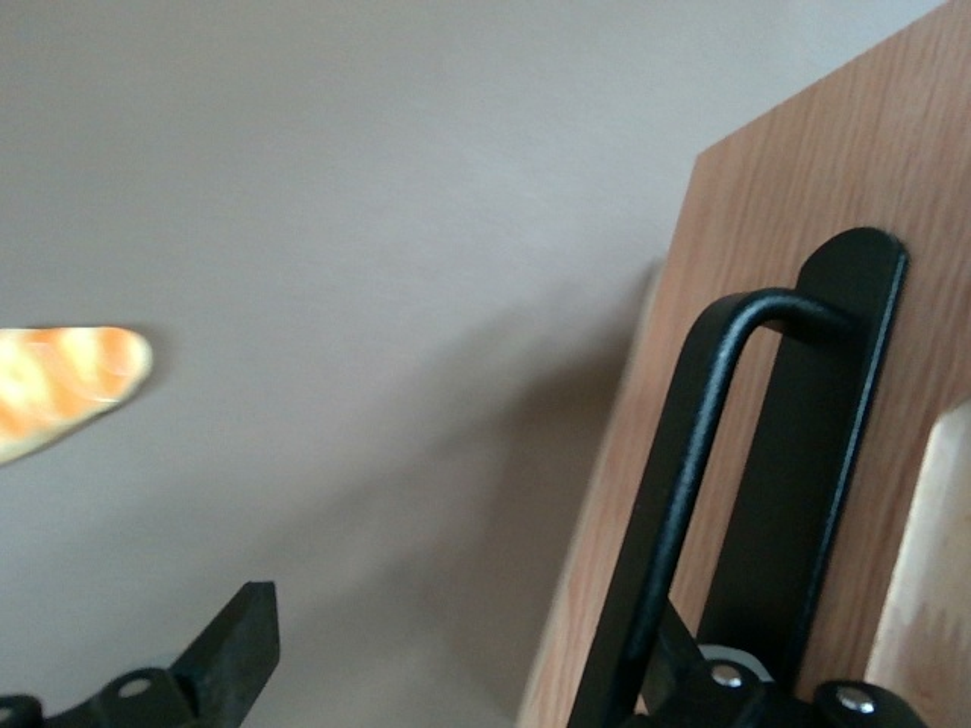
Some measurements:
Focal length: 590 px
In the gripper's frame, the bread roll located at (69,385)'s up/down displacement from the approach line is 2.2 centimetres up.
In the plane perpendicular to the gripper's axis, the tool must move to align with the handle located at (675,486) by 5.0 centimetres to the right and 3.6 centimetres up.
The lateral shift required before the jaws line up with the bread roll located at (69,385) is 20.4 centimetres to the left.
